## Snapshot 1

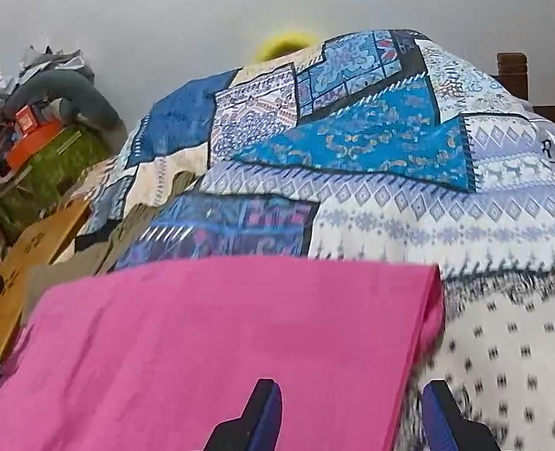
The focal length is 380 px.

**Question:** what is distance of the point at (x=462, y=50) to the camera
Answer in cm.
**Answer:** 126.9

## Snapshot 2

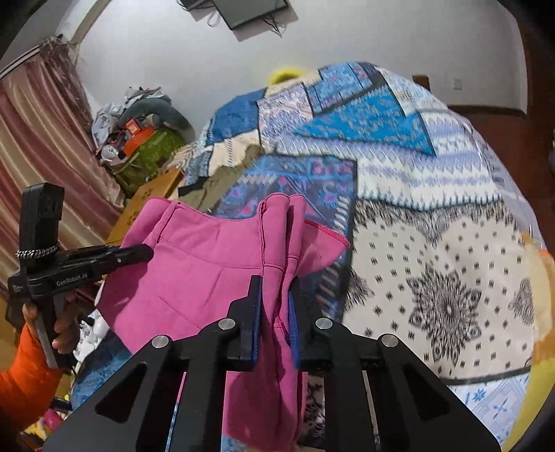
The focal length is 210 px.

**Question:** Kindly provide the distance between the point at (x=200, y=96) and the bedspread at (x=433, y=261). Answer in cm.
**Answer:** 174.1

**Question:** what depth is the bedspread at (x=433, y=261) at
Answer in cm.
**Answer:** 18.6

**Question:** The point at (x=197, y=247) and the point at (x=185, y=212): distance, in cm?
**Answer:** 4.5

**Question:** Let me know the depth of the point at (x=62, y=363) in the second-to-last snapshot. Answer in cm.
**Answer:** 22.2

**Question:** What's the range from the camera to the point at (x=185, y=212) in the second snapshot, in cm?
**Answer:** 20.7

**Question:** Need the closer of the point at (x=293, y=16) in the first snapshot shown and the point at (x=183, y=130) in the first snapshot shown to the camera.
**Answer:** point at (x=183, y=130) in the first snapshot shown

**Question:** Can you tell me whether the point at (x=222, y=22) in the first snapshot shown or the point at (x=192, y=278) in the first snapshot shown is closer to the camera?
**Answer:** point at (x=192, y=278) in the first snapshot shown

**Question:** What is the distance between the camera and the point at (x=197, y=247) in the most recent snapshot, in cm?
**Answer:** 18.6

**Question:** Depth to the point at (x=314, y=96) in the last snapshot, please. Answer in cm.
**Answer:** 53.9

